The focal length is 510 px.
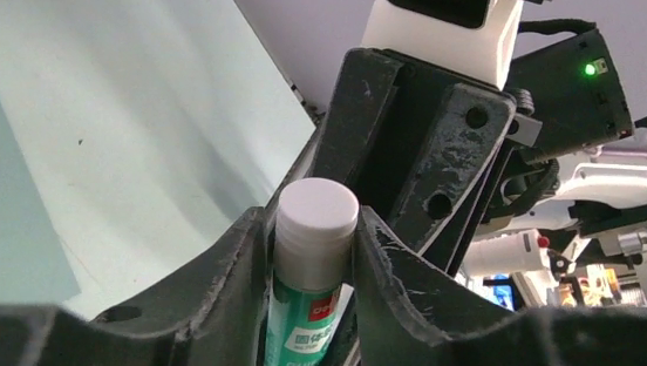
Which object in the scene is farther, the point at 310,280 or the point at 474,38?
the point at 474,38

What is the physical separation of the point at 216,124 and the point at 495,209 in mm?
380

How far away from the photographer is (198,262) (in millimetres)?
100

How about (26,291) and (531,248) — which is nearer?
(26,291)

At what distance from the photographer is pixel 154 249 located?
1.587ft

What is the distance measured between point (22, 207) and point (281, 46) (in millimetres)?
516

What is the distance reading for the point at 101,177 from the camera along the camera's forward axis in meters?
0.459

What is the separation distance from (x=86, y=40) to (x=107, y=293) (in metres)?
0.246

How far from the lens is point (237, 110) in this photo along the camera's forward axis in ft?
2.126

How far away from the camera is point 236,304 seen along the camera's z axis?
8.8 centimetres

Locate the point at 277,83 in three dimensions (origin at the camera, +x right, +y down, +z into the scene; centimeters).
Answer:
(-6.9, -14.8, 74.3)

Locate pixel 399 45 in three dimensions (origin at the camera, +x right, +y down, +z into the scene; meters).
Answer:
(0.031, -0.056, 0.202)

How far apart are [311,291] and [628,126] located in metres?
0.196

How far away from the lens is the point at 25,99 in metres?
0.418

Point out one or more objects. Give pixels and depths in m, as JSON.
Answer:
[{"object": "white cap", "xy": [318, 208], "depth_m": 0.124}]

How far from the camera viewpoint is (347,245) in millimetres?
127

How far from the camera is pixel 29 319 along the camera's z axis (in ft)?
0.111
